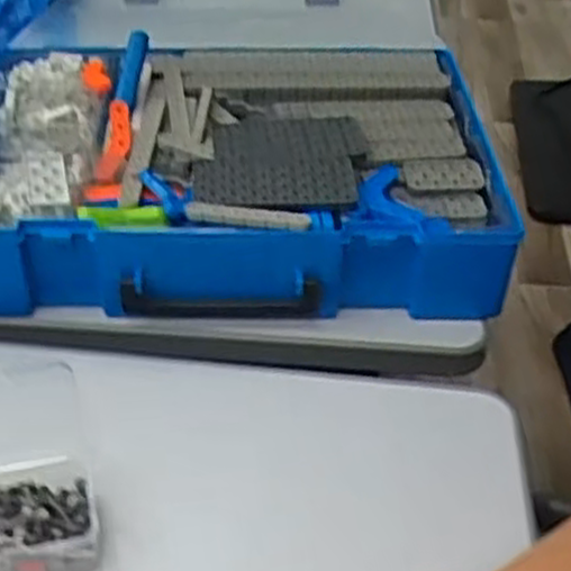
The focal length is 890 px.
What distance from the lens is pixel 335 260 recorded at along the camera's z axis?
53.5 cm

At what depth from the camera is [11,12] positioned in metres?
0.816

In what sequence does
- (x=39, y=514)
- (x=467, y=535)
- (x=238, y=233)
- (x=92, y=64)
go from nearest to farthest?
(x=39, y=514)
(x=467, y=535)
(x=238, y=233)
(x=92, y=64)

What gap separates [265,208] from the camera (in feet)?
1.748

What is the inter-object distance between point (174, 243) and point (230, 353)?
7.9cm

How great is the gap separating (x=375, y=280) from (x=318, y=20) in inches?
20.03

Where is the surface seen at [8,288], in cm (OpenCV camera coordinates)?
(-17.2, 0.2, 54.7)

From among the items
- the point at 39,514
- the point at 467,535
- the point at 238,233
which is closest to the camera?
the point at 39,514

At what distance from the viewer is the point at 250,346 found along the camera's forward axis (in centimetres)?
55.2

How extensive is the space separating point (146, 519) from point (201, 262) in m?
0.157

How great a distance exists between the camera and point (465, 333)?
1.845ft

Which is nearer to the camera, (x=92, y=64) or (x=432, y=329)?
(x=432, y=329)

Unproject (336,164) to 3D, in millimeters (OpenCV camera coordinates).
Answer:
(32, -77, 574)

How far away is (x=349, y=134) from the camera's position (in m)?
0.604

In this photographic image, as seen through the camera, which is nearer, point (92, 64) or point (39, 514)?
point (39, 514)

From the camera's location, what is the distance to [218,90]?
2.143 ft

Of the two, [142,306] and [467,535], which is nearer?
[467,535]

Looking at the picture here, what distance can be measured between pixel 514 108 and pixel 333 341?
1.604m

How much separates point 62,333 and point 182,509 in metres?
0.153

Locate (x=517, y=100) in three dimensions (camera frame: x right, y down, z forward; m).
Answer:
(0.521, -0.415, 2.046)

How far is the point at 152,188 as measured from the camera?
0.558 metres

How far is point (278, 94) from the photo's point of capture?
0.662 metres

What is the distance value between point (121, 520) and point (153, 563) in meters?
0.026
